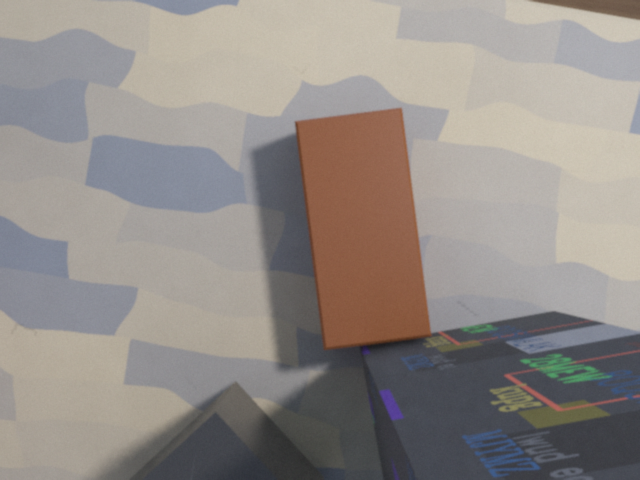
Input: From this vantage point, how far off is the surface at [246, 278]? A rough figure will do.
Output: About 29 centimeters.
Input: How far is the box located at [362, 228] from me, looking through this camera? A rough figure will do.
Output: About 26 centimeters.
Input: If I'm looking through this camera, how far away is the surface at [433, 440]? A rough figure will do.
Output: About 14 centimeters.
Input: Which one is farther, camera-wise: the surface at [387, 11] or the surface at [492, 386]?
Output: The surface at [387, 11].
